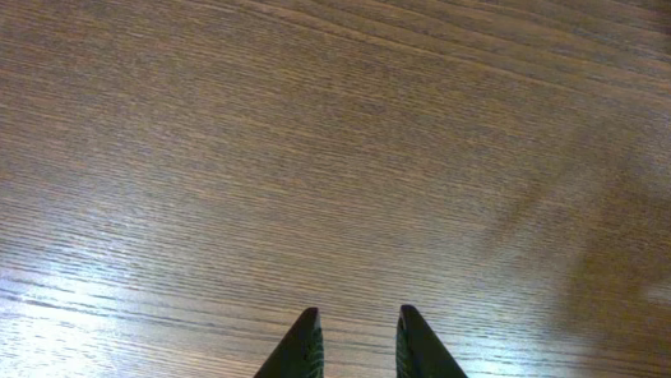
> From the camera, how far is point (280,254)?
21.1 cm.
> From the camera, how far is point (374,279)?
21.2 cm.
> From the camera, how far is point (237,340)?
22.9 cm.
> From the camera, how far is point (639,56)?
17.0 cm.
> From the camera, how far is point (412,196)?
19.7 cm.
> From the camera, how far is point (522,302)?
21.1 cm.
